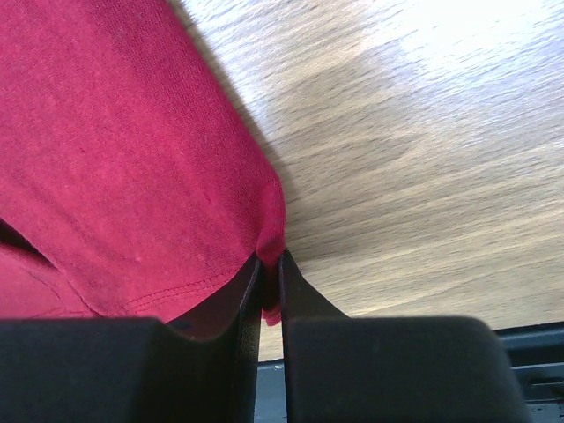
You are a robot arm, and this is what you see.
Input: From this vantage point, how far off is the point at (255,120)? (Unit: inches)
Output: Around 4.4 in.
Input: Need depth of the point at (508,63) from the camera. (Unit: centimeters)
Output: Around 9.3 cm.
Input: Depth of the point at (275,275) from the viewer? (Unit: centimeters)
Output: Around 14.3 cm.
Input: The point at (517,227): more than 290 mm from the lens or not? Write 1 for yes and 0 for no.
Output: 0
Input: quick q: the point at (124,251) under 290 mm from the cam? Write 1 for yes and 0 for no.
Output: 1
